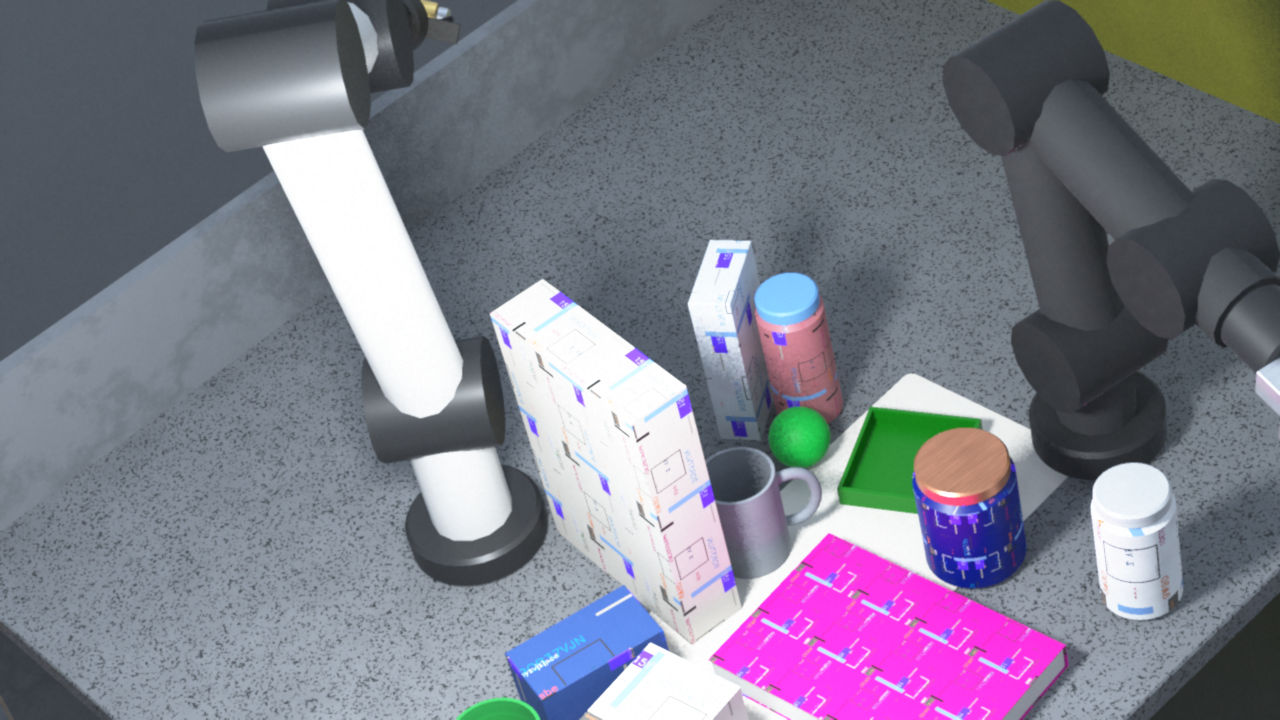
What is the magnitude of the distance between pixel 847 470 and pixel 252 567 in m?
0.56

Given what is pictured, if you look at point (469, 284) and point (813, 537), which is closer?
point (813, 537)

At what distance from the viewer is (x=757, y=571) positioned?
2377mm

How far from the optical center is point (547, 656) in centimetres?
226.4

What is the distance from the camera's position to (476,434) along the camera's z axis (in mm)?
2331

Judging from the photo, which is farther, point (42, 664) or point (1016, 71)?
point (42, 664)

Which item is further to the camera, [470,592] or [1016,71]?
[470,592]

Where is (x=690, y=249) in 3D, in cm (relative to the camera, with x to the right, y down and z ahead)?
(5.1, -11.2, 272.8)

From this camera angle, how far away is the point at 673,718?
219.2cm

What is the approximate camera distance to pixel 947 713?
2.20 metres

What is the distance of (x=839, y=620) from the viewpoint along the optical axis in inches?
90.24

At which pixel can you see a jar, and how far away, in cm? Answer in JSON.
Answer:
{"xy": [797, 345], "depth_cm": 242.6}

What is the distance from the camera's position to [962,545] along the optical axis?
7.486 ft

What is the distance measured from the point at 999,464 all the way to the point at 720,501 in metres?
0.24

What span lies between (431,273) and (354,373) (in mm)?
154

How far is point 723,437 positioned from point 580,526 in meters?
0.19

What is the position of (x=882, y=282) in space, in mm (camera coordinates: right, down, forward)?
(238, -76, 2636)

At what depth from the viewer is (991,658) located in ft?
7.32
